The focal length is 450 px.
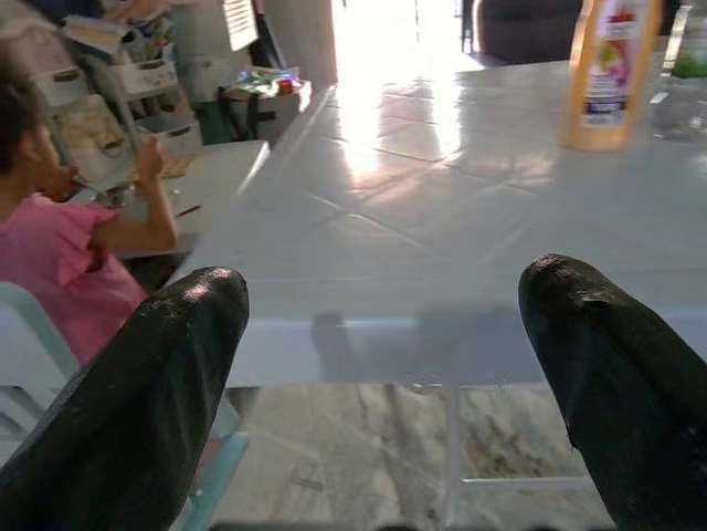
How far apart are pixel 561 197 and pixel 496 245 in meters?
0.083

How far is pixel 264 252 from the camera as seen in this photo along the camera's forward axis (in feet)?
0.910

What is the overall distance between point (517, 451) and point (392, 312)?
3.129 feet

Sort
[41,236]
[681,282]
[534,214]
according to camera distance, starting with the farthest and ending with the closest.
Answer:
[41,236] → [534,214] → [681,282]

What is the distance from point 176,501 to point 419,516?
973mm

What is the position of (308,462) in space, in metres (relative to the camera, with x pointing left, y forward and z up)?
(0.108, 1.035, -0.456)

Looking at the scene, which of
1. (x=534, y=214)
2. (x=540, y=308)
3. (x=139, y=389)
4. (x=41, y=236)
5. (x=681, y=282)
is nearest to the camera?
(x=139, y=389)

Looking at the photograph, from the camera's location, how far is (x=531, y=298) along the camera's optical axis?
0.095m

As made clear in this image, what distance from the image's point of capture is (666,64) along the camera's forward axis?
397 millimetres

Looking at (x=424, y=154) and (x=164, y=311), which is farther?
(x=424, y=154)

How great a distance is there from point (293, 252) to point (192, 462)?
0.203 m

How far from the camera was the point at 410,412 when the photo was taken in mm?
1139

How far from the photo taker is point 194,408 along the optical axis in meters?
0.074

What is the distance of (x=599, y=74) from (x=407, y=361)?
301mm

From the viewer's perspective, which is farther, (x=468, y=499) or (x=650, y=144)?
(x=468, y=499)

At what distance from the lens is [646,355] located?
65mm

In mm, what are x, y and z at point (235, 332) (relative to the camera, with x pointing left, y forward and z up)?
(26, 96, -14)

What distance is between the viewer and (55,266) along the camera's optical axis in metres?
0.762

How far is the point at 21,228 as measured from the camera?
2.445 ft

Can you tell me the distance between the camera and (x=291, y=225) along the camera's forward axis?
12.12 inches

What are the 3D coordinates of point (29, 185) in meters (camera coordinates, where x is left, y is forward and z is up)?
(0.557, 0.761, 0.138)

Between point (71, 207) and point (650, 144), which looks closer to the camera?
point (650, 144)

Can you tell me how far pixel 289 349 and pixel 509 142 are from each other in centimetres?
30.6
